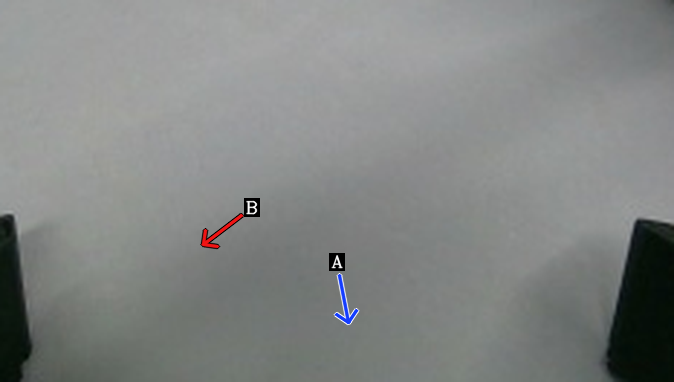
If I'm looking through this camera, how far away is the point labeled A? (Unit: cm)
10.2
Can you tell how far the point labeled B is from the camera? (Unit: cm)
10.5
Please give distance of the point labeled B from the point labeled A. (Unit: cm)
2.8
